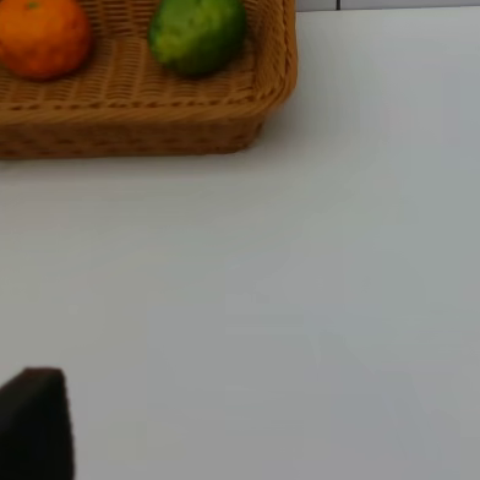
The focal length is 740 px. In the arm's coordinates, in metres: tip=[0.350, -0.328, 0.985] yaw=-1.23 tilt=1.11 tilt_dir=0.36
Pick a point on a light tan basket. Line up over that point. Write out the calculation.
Light tan basket: pixel (97, 114)
Going straight down, the gripper lands: below the picture
Offset right in the picture ≈ -0.142 m
Offset up in the picture ≈ 0.308 m
Picture right, in the arm's axes = (cos(yaw), sin(yaw)) = (cos(-1.23), sin(-1.23)) = (0.334, -0.942)
Picture up, in the arm's axes = (-sin(yaw), cos(yaw)) = (0.942, 0.334)
Move = offset right * picture right + offset up * picture up = -0.142 * (0.334, -0.942) + 0.308 * (0.942, 0.334) = (0.243, 0.237) m
New position = tip + move = (0.350, -0.328) + (0.243, 0.237) = (0.593, -0.091) m
Distance to move = sqrt(0.243^2 + 0.237^2) = 0.339 m
Lined up already (within 0.02 m)? 0.339 >= 0.02, so no
